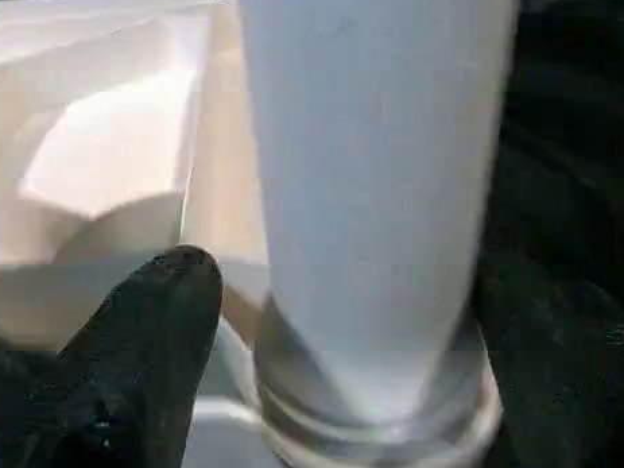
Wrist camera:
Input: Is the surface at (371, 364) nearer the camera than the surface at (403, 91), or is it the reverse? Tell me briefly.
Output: The surface at (403, 91) is closest.
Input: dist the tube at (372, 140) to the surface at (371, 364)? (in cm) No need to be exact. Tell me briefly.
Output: Roughly 4 cm.
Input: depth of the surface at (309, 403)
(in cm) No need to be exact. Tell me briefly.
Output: 10 cm or so.
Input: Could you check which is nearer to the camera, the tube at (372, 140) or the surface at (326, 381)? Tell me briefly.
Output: The closer one is the tube at (372, 140).
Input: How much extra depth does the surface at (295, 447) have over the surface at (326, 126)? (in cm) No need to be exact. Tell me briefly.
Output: By about 3 cm.
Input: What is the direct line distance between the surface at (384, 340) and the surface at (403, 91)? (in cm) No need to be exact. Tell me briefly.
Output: They're about 4 cm apart.
